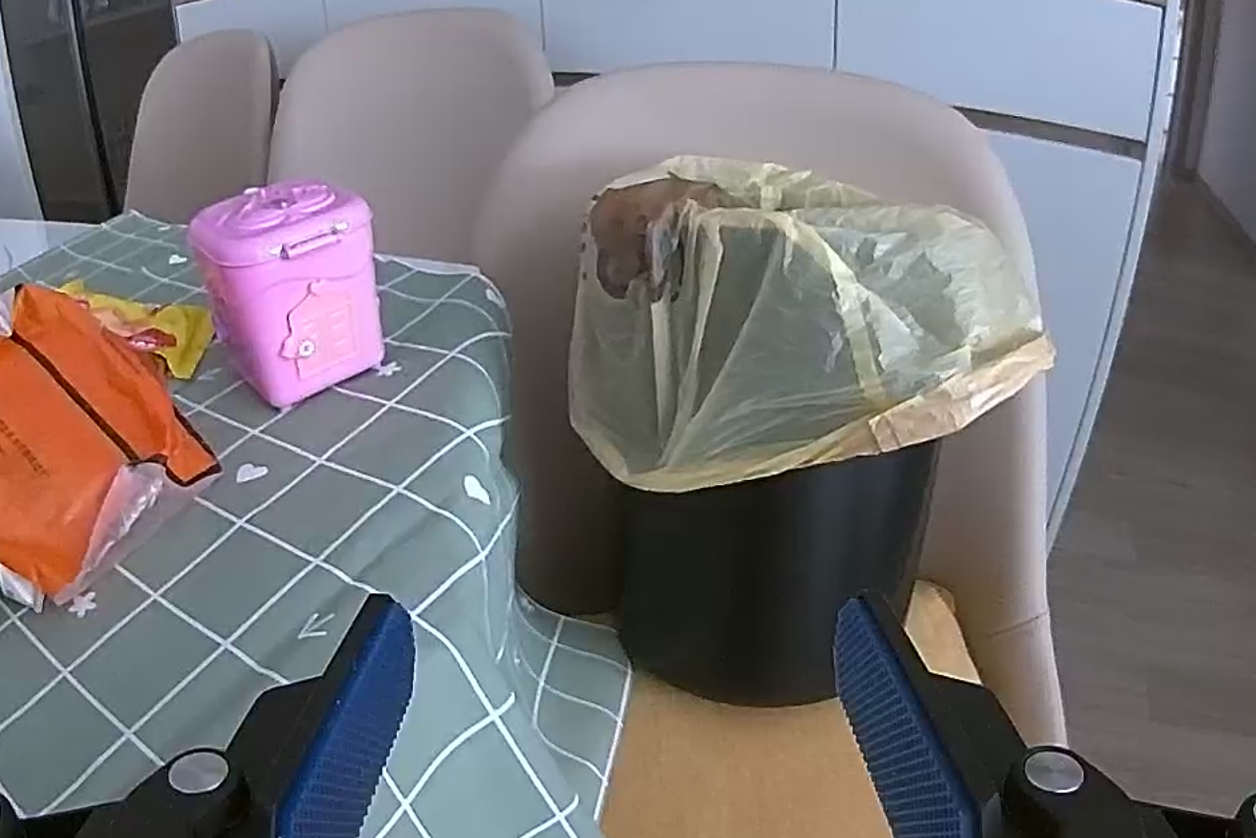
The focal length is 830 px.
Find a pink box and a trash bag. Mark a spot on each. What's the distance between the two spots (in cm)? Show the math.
Pink box: at (283, 254), depth ≈ 34.2 cm
Trash bag: at (766, 321), depth ≈ 34.7 cm
Gap in the image plane ≈ 21.4 cm
Depth gap = 34.7 − 34.2 = 0.5 cm
Distance = √(gap in the image plane² + depth gap²) = √(21.4² + 0.5²) = 21.4 cm
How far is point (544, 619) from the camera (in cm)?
48.7
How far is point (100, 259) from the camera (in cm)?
58.7
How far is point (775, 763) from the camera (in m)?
0.436
